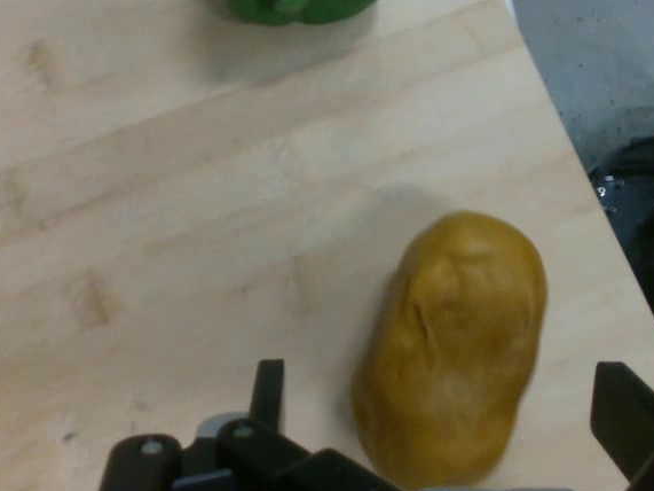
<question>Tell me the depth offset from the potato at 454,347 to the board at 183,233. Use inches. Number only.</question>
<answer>2.5</answer>
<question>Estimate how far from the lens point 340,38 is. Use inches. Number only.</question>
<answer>11.5</answer>
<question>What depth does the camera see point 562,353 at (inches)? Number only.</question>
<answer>10.6</answer>
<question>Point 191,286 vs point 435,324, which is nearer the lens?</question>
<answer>point 435,324</answer>
